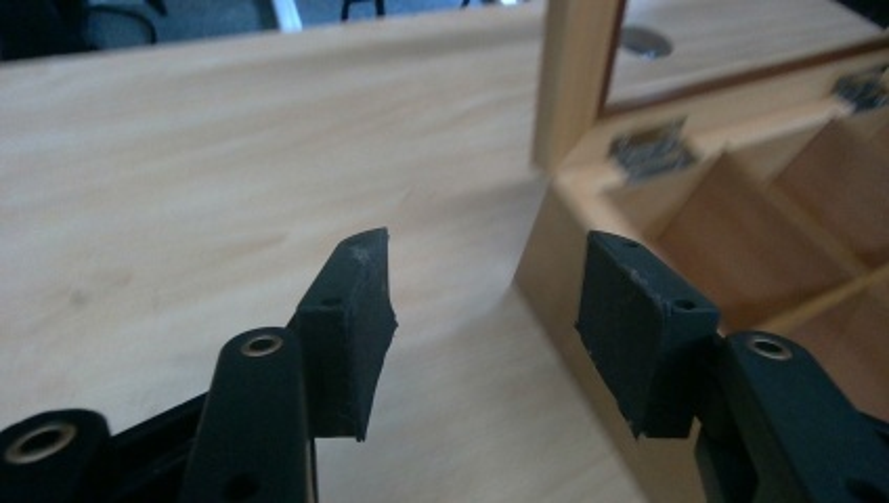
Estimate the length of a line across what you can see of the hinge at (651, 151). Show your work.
True size ≈ 1.9 cm
Edges: (645, 130), (658, 175)
Size in pixels = √((658 − 645)² + (175 − 130)²) = 47 px
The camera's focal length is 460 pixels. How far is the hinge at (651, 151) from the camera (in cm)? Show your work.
Distance from the camera = focal length × true size / size in pixels = 460 × 1.9 / 47 = 18.6 cm
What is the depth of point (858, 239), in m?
0.21
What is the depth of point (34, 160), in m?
0.25
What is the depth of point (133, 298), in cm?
20.8
